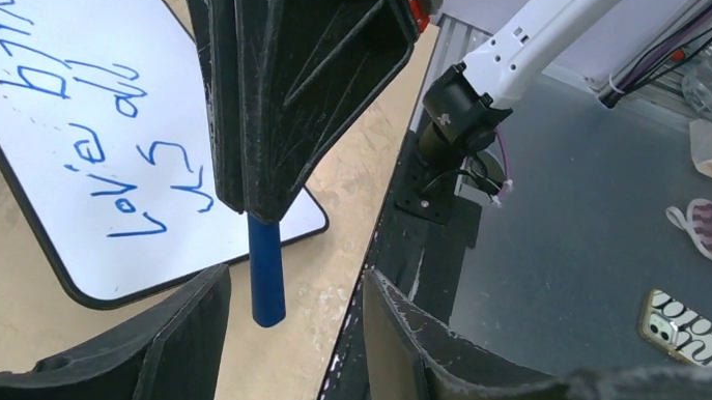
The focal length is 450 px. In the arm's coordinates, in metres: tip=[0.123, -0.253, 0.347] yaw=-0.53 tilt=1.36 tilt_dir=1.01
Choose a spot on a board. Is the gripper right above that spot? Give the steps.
Board: at (64, 45)
Spot straight below the gripper: (289, 289)
Gap right in the picture ≈ -0.202 m
Gap up in the picture ≈ 0.284 m
Picture right, in the arm's axes = (cos(yaw), sin(yaw)) = (cos(-0.53), sin(-0.53)) = (0.863, -0.506)
Picture up, in the arm's axes = (-sin(yaw), cos(yaw)) = (0.506, 0.863)
Move = gap right · picture right + gap up · picture up = -0.202 · (0.863, -0.506) + 0.284 · (0.506, 0.863) = (-0.031, 0.347) m
New position = tip + move = (0.123, -0.253) + (-0.031, 0.347) = (0.092, 0.094) m
Distance to move = √((-0.031)² + 0.347²) = 0.348 m
Lined up (within 0.02 m)? 0.348 ≥ 0.02, so no
